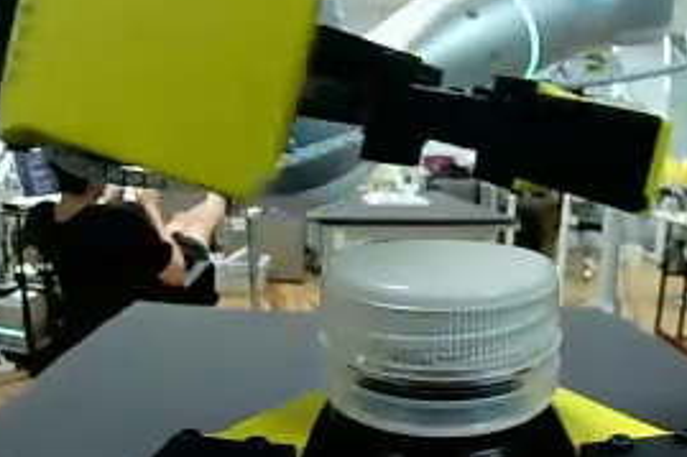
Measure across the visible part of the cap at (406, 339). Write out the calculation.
Physical size ≈ 4.1 cm
Opposite edges: (317, 339), (560, 339)
Size in the image = 560 - 317 = 243 px
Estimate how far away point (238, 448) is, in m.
0.078
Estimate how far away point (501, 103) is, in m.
0.130
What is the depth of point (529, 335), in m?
0.084
